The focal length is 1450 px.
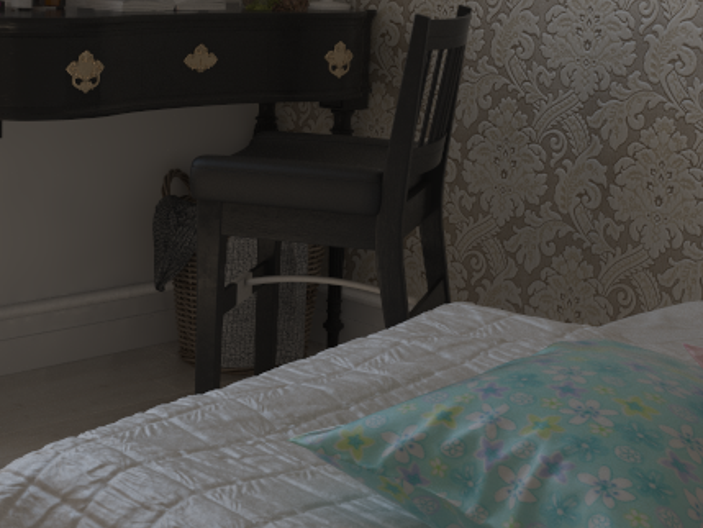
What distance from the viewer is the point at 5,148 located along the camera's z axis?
121 inches

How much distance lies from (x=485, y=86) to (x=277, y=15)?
48 centimetres

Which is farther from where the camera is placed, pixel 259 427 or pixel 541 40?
pixel 541 40

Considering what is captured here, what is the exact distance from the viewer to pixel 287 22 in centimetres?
308

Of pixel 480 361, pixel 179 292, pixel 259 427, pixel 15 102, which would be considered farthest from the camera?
pixel 179 292

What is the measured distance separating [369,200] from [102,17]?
64 cm

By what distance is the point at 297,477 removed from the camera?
1.30 meters

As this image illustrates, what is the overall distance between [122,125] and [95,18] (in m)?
0.65

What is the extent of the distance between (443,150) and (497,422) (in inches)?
68.9

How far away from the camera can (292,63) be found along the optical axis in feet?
10.2

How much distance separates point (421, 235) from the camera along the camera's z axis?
9.53ft

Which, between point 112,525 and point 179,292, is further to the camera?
point 179,292

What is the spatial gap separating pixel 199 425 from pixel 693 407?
476 mm

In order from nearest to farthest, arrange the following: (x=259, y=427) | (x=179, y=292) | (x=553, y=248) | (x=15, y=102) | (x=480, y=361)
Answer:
(x=259, y=427) < (x=480, y=361) < (x=15, y=102) < (x=553, y=248) < (x=179, y=292)

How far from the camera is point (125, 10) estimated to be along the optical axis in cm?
291

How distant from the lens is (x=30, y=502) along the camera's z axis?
1310 mm

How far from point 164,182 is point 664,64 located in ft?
3.83

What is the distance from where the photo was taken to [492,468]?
1.13 meters

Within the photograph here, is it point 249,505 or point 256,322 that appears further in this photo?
point 256,322

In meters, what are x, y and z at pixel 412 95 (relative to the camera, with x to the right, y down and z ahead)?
(0.10, -0.28, 2.45)

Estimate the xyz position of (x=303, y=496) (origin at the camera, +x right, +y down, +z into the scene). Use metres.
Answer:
(-0.04, 0.20, 1.26)

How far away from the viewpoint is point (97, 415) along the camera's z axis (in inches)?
117

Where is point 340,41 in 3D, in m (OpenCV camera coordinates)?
(-0.03, -0.49, 3.16)
